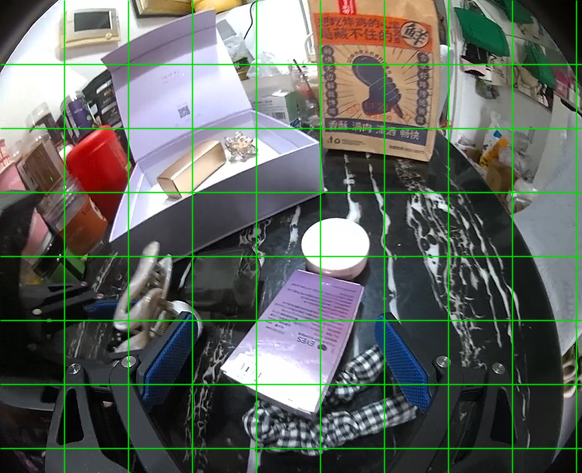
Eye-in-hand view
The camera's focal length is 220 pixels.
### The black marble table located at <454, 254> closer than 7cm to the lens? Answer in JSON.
{"value": false}

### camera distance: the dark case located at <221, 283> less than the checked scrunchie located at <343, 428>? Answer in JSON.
{"value": false}

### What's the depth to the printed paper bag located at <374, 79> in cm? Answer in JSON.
{"value_cm": 19.3}

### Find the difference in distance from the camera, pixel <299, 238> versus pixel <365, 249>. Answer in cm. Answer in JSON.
{"value_cm": 4.7}

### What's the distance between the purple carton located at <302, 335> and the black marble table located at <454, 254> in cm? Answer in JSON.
{"value_cm": 14.7}

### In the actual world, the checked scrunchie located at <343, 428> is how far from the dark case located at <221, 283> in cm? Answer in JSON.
{"value_cm": 11.0}

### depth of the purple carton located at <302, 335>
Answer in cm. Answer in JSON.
{"value_cm": 11.2}

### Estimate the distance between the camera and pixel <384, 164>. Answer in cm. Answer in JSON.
{"value_cm": 25.3}

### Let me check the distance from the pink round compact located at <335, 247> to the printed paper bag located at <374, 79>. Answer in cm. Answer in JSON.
{"value_cm": 21.1}

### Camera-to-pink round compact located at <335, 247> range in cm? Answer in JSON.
{"value_cm": 15.7}

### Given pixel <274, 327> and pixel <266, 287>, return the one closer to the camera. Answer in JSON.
{"value": "pixel <274, 327>"}

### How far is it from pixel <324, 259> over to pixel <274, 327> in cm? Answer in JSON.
{"value_cm": 6.0}

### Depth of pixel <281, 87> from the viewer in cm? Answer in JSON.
{"value_cm": 33.7}

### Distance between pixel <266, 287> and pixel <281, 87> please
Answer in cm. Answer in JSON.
{"value_cm": 36.8}

